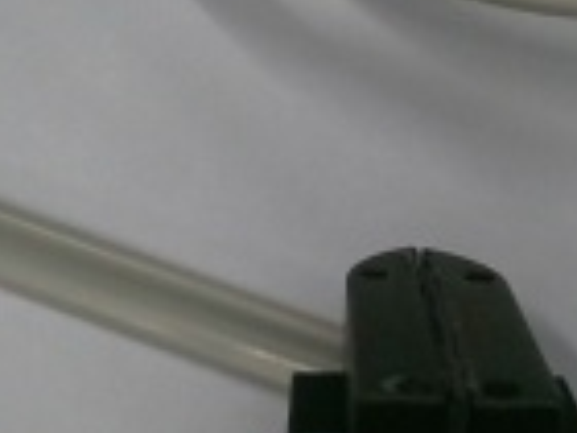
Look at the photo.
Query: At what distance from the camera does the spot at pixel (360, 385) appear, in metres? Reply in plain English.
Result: Looking through the camera, the spot at pixel (360, 385) is about 0.072 m away.
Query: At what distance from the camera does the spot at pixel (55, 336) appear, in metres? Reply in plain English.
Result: Looking through the camera, the spot at pixel (55, 336) is about 0.123 m away.
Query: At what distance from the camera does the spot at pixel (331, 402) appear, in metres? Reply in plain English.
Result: Looking through the camera, the spot at pixel (331, 402) is about 0.082 m away.
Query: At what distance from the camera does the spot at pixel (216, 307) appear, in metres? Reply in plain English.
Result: Looking through the camera, the spot at pixel (216, 307) is about 0.123 m away.
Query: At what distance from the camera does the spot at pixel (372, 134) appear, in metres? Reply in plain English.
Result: Looking through the camera, the spot at pixel (372, 134) is about 0.132 m away.
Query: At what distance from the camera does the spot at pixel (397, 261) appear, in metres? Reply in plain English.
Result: Looking through the camera, the spot at pixel (397, 261) is about 0.096 m away.
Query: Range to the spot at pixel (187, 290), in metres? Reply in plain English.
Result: The estimated depth of the spot at pixel (187, 290) from the camera is 0.124 m.
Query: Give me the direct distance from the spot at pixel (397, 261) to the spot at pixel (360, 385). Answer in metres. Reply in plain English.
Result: The spot at pixel (397, 261) and the spot at pixel (360, 385) are 0.026 m apart.
